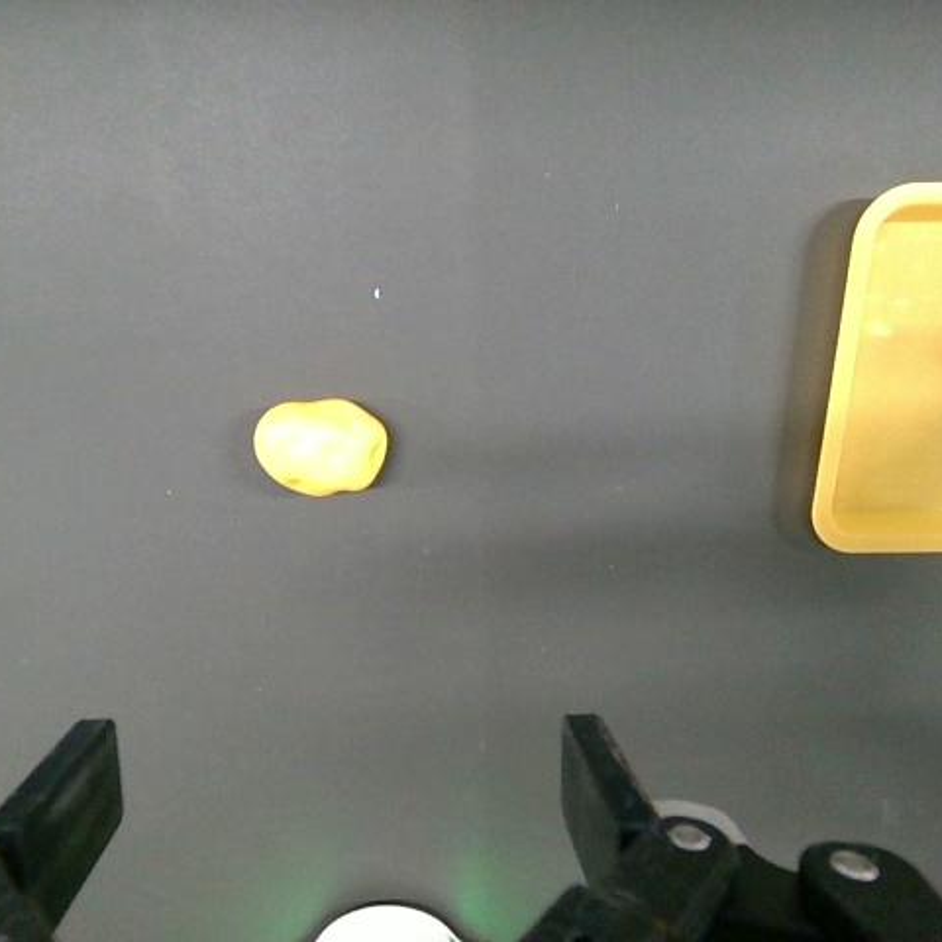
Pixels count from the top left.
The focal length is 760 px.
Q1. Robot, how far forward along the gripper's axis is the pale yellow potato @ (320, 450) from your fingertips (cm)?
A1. Roughly 36.2 cm.

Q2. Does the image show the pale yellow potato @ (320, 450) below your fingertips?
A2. No.

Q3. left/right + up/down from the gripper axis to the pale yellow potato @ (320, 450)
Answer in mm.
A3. Shift 38 mm left and 51 mm up.

